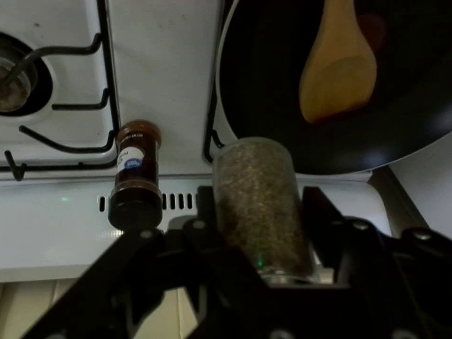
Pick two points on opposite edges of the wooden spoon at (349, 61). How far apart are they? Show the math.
Physical size ≈ 6.2 cm
Opposite edges: (306, 61), (375, 61)
Size in the image = 375 − 306 = 69 px
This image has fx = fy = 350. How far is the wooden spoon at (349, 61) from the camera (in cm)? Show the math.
Depth = focal length × physical size / size in the image = 350 × 6.2 / 69 = 31.4 cm
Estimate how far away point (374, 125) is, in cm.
35.0
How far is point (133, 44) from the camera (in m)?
0.319
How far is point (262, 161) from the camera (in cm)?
16.4
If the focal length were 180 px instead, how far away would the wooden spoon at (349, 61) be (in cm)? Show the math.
Depth = focal length × physical size / size in the image = 180 × 6.2 / 69 = 16.2 cm
